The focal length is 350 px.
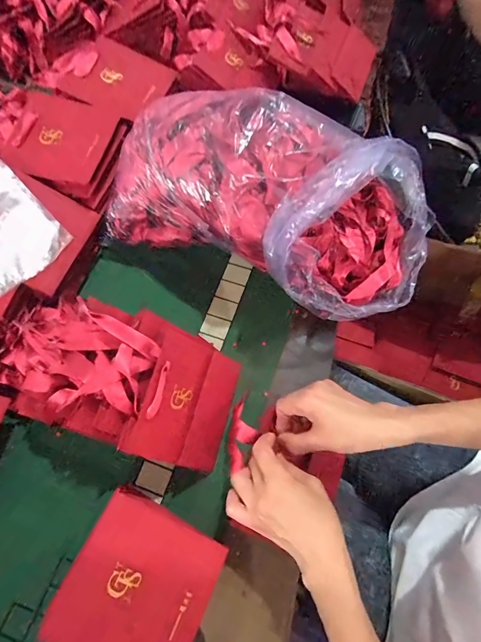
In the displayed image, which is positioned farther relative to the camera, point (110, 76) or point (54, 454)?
point (110, 76)

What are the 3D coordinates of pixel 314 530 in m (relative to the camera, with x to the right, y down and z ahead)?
(0.070, 0.198, 0.327)

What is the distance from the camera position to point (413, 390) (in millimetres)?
573

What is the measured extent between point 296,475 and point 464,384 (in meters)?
0.68

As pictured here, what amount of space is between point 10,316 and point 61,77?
0.40 meters

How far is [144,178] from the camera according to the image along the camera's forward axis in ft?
1.53

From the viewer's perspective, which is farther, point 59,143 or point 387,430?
point 59,143

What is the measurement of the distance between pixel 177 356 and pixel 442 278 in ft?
2.18

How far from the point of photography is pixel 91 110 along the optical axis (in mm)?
547

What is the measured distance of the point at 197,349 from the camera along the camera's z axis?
1.408ft

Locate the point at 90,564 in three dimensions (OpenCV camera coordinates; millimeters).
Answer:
(-156, 252, 358)

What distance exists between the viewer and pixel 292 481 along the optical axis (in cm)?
34.3

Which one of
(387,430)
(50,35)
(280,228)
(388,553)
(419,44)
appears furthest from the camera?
(419,44)

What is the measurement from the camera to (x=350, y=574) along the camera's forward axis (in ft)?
1.04

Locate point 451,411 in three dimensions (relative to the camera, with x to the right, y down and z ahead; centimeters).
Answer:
(22.7, 9.7, 37.3)

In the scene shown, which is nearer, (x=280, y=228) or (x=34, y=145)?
(x=280, y=228)

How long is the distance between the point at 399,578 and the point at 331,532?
0.19 metres

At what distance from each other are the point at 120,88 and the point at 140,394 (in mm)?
508

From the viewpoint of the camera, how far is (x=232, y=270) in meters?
0.55

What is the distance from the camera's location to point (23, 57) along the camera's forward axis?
2.251 feet

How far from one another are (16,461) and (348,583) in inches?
15.62

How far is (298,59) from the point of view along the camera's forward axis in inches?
24.05

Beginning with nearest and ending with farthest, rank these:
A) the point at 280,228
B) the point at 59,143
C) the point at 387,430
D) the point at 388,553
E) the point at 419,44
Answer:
the point at 387,430 → the point at 280,228 → the point at 388,553 → the point at 59,143 → the point at 419,44
